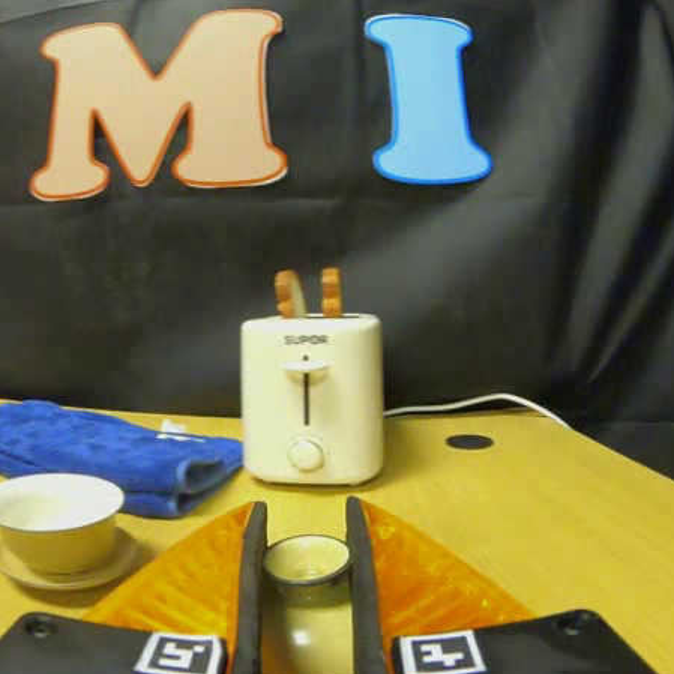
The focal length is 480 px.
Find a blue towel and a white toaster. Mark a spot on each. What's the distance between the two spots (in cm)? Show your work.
Blue towel: pixel (20, 439), depth ≈ 41.1 cm
White toaster: pixel (314, 356), depth ≈ 40.7 cm
Difference across the image ≈ 31.9 cm
Depth difference = 41.1 - 40.7 = 0.4 cm
Distance = √(difference across the image² + depth difference²) = √(31.9² + 0.4²) = 31.9 cm
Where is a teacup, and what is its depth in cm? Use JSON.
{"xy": [53, 509], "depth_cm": 25.1}
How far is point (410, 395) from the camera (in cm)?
66.3
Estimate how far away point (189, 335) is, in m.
0.690
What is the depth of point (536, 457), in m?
0.446
